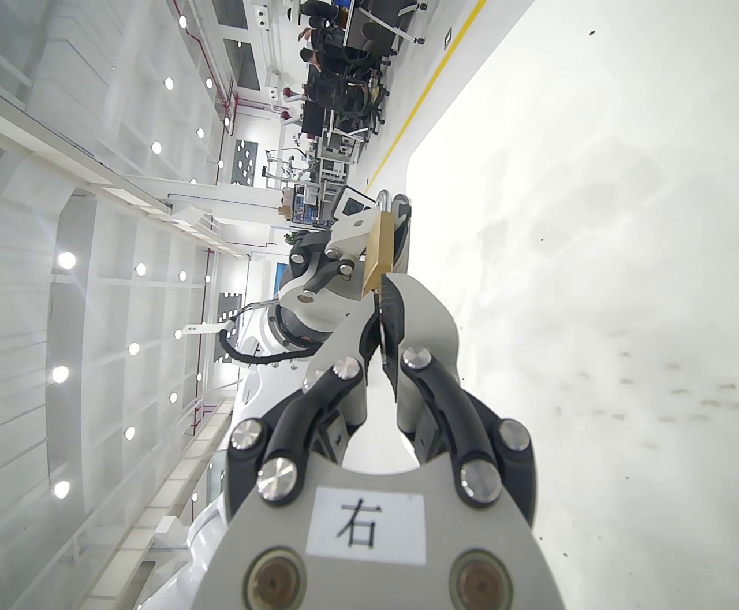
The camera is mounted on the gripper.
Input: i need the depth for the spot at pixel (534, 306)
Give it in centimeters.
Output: about 25.2cm
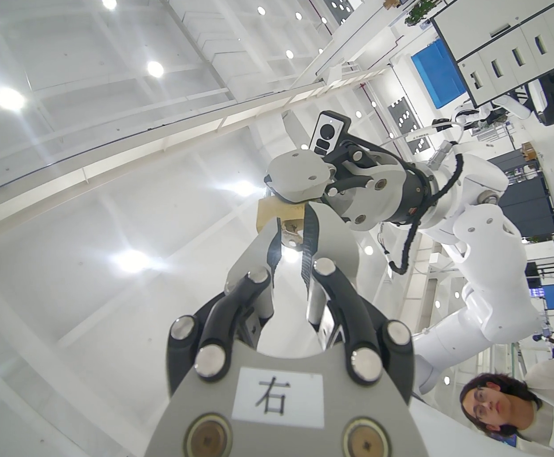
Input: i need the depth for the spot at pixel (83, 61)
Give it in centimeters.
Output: about 333.5cm
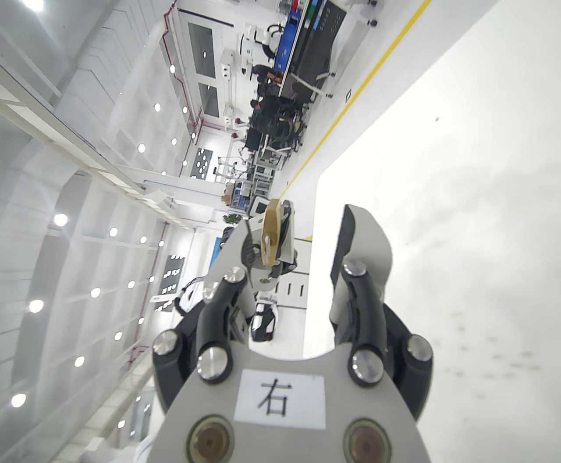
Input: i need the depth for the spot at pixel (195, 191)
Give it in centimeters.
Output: about 533.2cm
